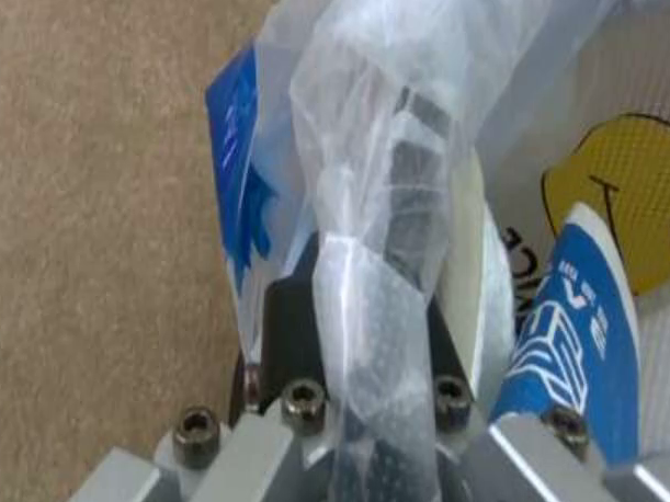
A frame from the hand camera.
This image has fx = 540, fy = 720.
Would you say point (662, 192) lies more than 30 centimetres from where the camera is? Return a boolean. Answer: False
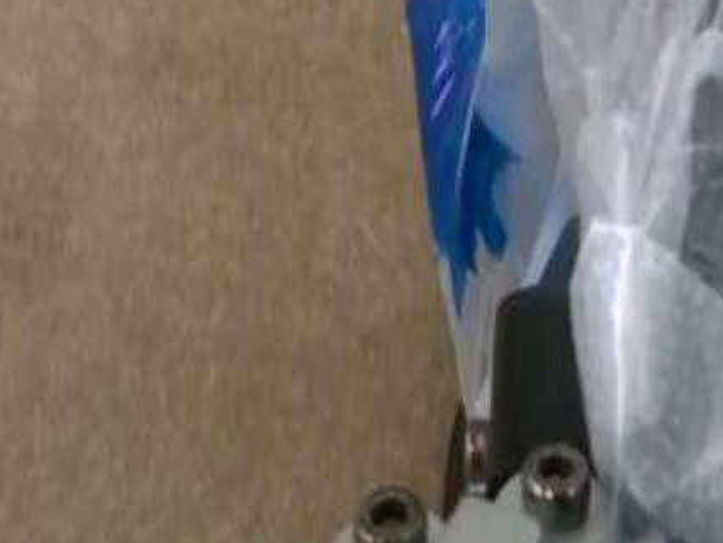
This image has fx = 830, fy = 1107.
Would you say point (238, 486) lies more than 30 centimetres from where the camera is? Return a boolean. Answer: True
